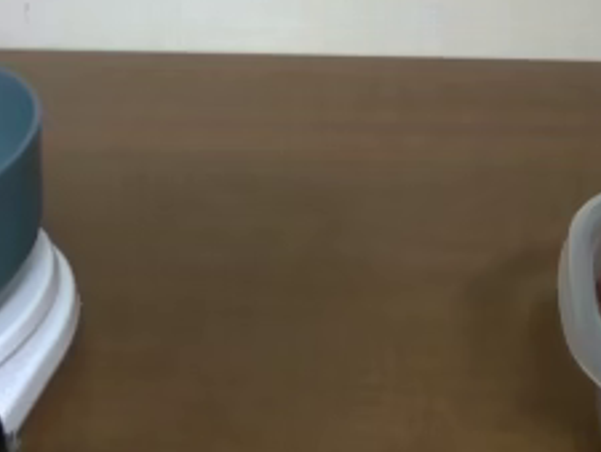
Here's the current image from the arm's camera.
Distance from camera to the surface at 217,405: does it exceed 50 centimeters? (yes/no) No.
